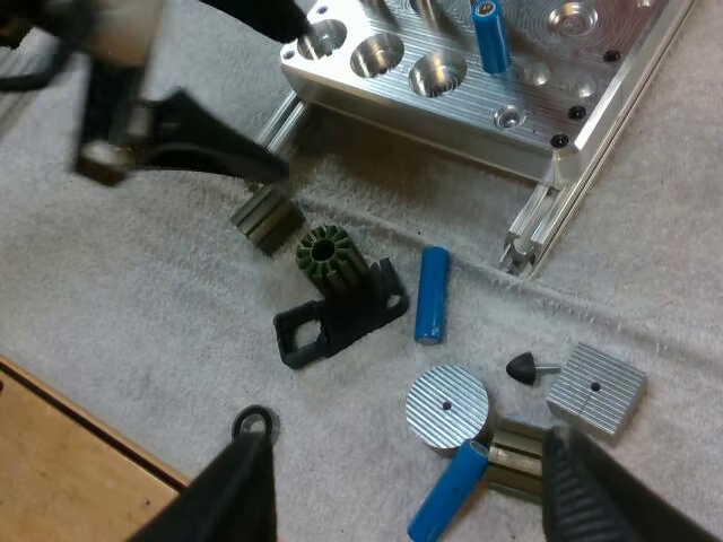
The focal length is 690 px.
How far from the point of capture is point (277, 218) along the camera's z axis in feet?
1.595

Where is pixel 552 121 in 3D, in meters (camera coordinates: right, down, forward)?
(0.111, -0.097, 0.419)

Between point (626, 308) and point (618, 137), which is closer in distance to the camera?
point (626, 308)

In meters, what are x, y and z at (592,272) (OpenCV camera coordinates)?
(0.139, -0.006, 0.430)

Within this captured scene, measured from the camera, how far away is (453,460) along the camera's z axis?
0.380 m

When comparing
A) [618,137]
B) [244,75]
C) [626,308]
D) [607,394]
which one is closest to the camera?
[607,394]

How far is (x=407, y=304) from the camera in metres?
0.454

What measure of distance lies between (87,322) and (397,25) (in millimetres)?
323

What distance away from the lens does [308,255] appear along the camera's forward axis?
1.475ft

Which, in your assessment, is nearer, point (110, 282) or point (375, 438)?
point (375, 438)

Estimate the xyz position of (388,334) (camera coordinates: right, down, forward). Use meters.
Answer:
(0.012, 0.035, 0.452)

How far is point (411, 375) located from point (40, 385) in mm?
289

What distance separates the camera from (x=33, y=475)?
19.25 inches

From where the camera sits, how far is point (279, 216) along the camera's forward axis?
486 millimetres

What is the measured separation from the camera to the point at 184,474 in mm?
453

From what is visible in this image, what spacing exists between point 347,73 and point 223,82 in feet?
0.531

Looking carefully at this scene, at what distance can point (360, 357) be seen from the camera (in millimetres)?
451

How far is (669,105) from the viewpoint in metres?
0.464

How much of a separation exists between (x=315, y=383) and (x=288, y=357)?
0.082 feet

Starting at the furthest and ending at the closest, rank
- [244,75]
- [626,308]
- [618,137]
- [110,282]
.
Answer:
[244,75], [110,282], [618,137], [626,308]

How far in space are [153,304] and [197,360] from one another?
0.219ft

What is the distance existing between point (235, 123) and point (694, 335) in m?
0.385

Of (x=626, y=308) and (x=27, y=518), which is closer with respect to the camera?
(x=626, y=308)
